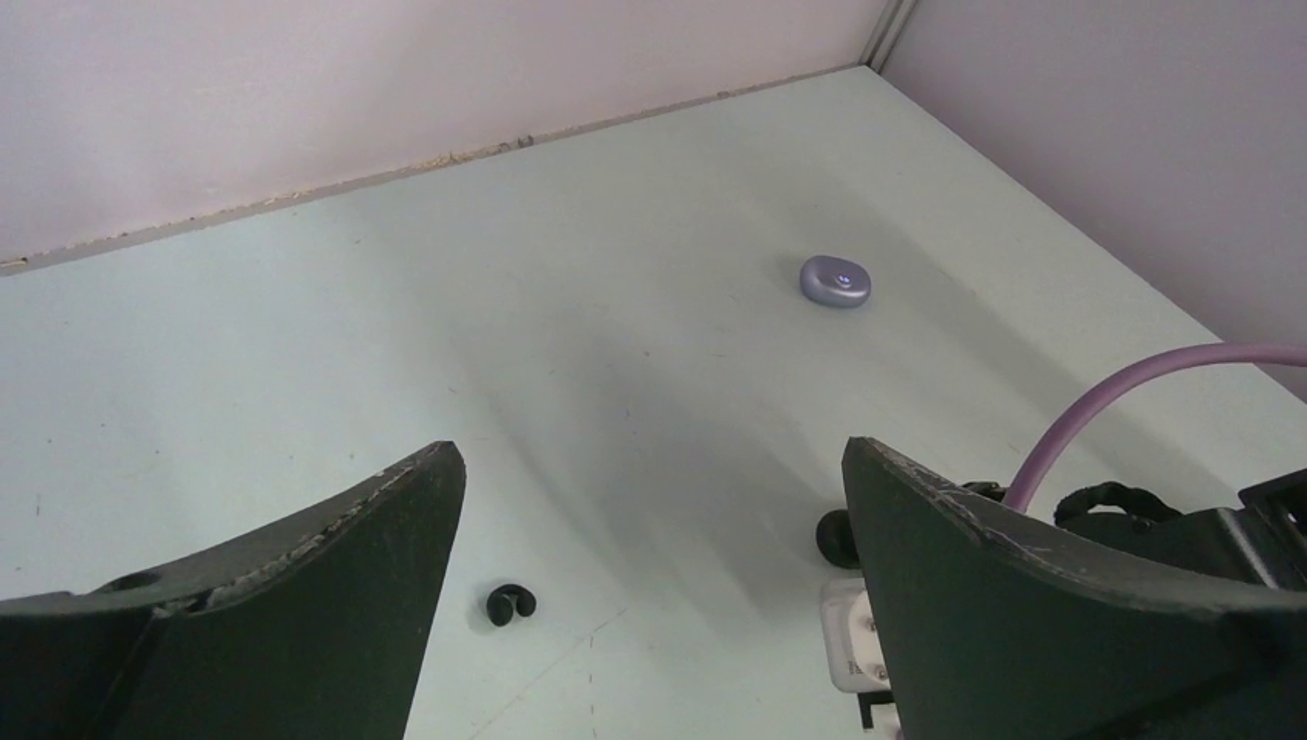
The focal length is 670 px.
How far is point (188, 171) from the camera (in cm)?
47.4
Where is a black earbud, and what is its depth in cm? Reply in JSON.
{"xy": [510, 600], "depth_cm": 37.1}
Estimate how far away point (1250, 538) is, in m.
0.204
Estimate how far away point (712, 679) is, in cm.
37.7
